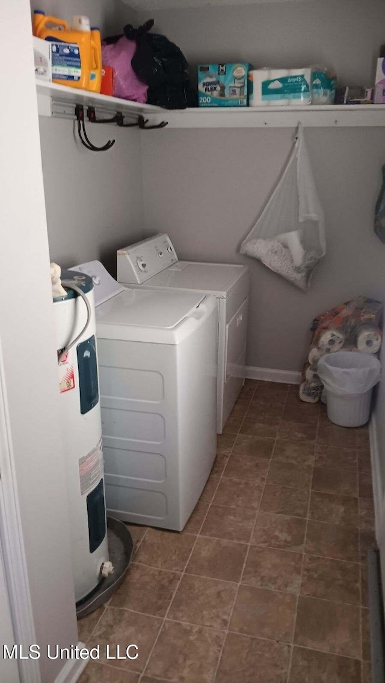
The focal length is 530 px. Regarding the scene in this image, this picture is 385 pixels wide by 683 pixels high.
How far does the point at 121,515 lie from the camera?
88.0 inches

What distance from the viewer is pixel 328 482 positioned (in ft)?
8.20

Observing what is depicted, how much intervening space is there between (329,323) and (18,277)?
229 cm

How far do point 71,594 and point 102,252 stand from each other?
177 cm

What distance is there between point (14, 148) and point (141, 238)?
2.31 m

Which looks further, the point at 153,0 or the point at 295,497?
the point at 153,0

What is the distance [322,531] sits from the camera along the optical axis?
85.9 inches

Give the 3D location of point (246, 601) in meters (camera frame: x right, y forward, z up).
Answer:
(0.19, 1.85, -0.90)

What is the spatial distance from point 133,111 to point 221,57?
60cm

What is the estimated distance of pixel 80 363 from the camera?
1648mm

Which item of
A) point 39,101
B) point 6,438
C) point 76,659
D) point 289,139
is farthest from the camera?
point 289,139

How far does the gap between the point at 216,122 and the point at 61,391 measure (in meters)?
2.16

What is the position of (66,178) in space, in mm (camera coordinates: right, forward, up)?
(-570, 2410, 740)

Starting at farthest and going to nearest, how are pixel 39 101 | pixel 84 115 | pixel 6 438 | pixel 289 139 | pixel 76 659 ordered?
pixel 289 139 > pixel 84 115 > pixel 39 101 > pixel 76 659 > pixel 6 438

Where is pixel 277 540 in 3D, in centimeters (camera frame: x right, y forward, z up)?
(34, 213, -80)

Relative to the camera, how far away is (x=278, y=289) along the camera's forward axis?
11.0 ft

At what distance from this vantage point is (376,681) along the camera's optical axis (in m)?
1.54

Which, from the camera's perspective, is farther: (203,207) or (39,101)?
(203,207)

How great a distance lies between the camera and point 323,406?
3217mm

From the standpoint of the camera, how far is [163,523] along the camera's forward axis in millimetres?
2188

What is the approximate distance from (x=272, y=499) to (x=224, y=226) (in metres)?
1.71

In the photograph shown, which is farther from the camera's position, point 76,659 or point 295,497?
point 295,497

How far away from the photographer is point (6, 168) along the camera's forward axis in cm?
110
